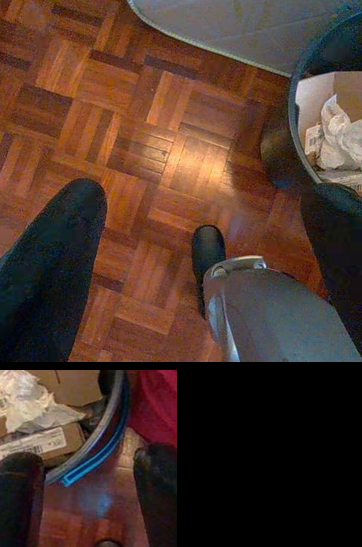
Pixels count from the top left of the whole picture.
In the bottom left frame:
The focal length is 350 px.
How far back from the lens is the point at 97,501? 63.9cm.
How far back from the lens is the point at 9,385? 51.1cm.
How far back from the lens is the small labelled box @ 40,443? 49.8cm.
How far back from the lens is the crumpled white paper @ 19,394? 49.3cm.
How far back from the lens is the point at 120,461? 63.7cm.
How far back from the lens is the point at 63,479? 37.2cm.
Find the depth of the point at 161,480. 8.0cm.
camera to the point at 64,383 distance pls 48.9cm.
